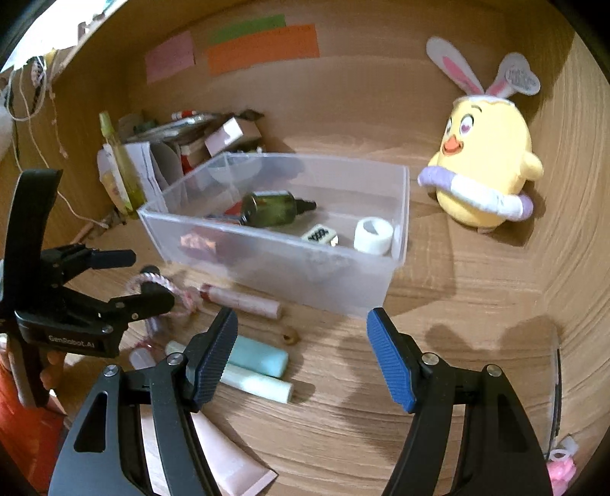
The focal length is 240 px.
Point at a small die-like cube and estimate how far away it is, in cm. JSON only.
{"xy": [319, 233], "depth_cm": 24.0}
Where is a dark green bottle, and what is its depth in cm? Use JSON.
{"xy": [273, 208], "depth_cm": 24.9}
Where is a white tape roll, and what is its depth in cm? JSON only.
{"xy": [372, 234], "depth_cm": 21.9}
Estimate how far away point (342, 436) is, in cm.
11.5
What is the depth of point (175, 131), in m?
0.283
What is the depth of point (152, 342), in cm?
17.5
